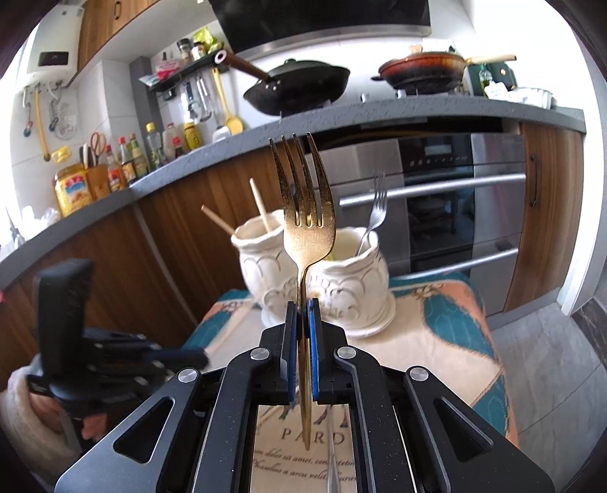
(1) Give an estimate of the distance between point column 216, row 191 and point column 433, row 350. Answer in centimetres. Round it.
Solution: The distance is about 51 cm.
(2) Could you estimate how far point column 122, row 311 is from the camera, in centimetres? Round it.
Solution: 44 cm.
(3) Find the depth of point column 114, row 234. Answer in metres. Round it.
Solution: That's 0.45 m.
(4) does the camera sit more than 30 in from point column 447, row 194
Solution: No.
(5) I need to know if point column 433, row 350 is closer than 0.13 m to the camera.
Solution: No.
